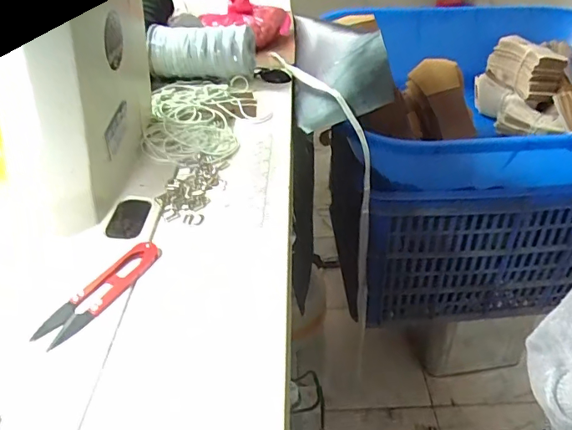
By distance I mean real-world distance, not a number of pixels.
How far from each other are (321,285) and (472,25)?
699mm

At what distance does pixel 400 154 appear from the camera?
1.942ft

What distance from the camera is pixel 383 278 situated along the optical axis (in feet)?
2.67

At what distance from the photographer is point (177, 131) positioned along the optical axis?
0.50 m

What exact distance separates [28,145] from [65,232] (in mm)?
68

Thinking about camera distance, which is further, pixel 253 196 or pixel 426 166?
pixel 426 166

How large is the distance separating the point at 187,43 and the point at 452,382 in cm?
94.5

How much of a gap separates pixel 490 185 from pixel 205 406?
0.53 m

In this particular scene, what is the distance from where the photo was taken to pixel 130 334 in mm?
316

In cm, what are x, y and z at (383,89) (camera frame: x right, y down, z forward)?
(10.2, -13.0, 50.4)

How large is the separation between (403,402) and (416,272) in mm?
506

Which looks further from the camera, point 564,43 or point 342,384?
point 342,384

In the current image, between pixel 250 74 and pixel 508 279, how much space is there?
1.817ft

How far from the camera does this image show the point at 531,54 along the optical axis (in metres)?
0.85

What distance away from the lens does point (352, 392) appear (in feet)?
3.80

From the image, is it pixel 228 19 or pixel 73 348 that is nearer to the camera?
pixel 73 348

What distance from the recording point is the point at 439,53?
1.11 metres

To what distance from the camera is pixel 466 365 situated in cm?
113.5

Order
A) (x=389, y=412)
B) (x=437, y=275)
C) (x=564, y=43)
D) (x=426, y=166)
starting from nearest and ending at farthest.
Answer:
(x=426, y=166)
(x=437, y=275)
(x=564, y=43)
(x=389, y=412)

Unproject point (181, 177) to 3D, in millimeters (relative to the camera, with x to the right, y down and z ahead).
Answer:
(-97, -34, 447)

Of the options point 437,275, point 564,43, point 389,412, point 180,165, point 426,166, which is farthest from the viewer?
point 389,412

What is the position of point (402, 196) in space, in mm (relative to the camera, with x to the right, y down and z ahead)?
(169, -27, 697)

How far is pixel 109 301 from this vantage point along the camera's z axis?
1.056 feet
